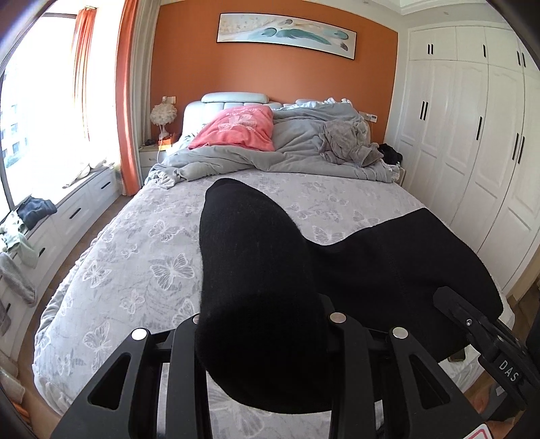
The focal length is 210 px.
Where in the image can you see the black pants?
[388, 263]

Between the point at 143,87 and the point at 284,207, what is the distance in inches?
80.07

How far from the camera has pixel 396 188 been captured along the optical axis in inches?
51.55

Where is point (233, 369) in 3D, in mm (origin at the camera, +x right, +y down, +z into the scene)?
(-13, 50, 60)

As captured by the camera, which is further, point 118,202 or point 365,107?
point 365,107

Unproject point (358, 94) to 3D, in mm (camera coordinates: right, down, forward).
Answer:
(961, -1465, 1836)

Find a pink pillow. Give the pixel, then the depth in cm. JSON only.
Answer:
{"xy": [236, 128], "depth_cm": 127.8}

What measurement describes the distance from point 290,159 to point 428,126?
1633mm

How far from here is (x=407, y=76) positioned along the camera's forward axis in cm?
160.0

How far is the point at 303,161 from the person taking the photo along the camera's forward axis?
4.378 ft

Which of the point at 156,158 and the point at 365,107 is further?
the point at 365,107

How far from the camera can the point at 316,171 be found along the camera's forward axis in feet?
4.270

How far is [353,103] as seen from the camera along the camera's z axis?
1.891m

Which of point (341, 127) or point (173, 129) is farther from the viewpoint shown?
point (173, 129)

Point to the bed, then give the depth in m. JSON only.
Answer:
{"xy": [142, 257], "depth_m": 0.551}

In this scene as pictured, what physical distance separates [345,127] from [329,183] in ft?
1.850

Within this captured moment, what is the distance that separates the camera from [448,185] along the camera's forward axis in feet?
4.563

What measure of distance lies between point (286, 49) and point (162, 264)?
2.201m

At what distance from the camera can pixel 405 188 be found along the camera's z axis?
6.701ft

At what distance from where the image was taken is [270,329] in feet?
0.206

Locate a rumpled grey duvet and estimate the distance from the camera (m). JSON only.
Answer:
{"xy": [297, 149], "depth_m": 1.441}
